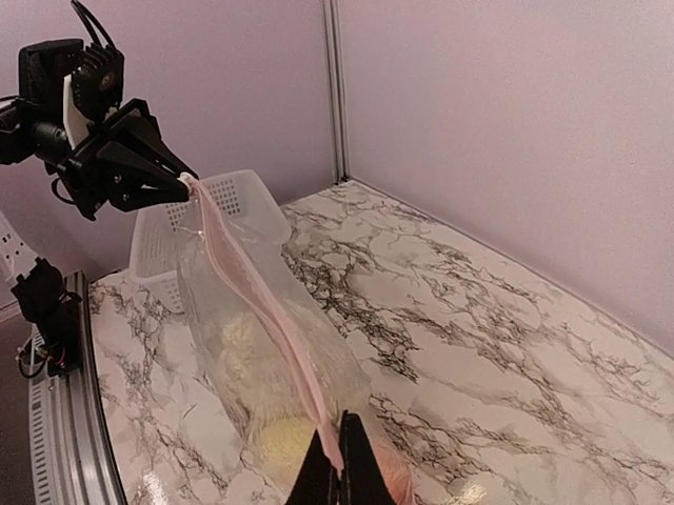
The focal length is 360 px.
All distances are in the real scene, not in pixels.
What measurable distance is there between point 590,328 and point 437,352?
25.9cm

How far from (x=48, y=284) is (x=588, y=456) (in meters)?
0.793

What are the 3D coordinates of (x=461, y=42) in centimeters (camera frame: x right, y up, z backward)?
(24.1, 37.3, -55.2)

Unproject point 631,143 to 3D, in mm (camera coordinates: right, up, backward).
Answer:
(429, 149, -373)

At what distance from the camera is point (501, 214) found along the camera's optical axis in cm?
62.7

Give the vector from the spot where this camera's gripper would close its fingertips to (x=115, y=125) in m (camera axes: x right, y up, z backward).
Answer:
(-0.175, 0.153, -0.157)

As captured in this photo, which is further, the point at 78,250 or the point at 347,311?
the point at 78,250

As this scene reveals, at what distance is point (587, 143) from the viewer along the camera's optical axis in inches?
17.21

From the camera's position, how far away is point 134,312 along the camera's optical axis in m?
0.579

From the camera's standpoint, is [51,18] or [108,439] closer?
[108,439]

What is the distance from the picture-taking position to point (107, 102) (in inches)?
8.65

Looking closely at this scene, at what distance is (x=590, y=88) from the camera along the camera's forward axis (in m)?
0.397

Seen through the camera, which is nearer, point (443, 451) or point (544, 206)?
point (443, 451)

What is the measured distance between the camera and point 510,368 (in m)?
0.426

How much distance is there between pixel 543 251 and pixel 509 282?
0.093 meters

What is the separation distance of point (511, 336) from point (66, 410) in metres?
0.664

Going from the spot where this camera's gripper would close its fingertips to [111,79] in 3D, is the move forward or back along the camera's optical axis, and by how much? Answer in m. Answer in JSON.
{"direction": "forward", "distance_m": 0.112}

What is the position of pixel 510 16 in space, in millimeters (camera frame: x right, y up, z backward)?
(294, 376, -451)

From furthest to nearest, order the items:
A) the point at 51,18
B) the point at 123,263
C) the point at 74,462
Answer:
1. the point at 123,263
2. the point at 51,18
3. the point at 74,462

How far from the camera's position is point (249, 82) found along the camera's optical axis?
30.28 inches

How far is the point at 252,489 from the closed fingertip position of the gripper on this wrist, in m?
0.323

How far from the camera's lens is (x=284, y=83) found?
0.822 m

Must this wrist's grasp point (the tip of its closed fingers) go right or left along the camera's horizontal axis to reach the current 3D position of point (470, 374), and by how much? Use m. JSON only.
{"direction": "right", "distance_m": 0.185}

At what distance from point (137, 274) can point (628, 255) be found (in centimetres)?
76.0

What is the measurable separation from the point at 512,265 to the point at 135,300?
699 mm

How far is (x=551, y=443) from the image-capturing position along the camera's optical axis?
0.326 m

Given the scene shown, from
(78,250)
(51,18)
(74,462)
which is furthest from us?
(78,250)
